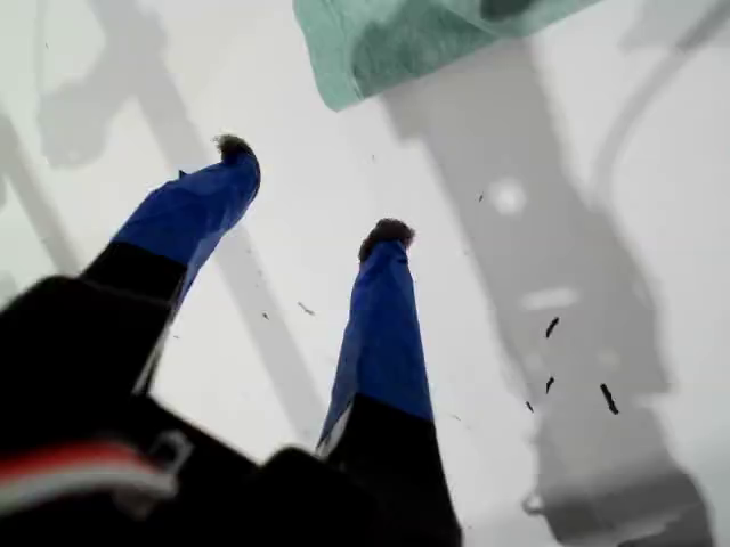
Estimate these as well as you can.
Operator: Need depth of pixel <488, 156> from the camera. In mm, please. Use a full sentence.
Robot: The camera depth at pixel <488, 156> is 218 millimetres.
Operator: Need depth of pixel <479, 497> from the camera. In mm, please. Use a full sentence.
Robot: The camera depth at pixel <479, 497> is 304 millimetres.
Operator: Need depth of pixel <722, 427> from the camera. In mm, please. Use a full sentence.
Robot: The camera depth at pixel <722, 427> is 225 millimetres.
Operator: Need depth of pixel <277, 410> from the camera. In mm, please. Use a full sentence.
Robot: The camera depth at pixel <277, 410> is 345 millimetres.
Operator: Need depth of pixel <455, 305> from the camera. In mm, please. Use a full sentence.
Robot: The camera depth at pixel <455, 305> is 253 millimetres.
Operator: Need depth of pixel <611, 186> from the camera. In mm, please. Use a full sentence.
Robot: The camera depth at pixel <611, 186> is 203 millimetres.
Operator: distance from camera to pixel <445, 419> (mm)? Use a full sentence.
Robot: The picture puts pixel <445, 419> at a depth of 288 millimetres.
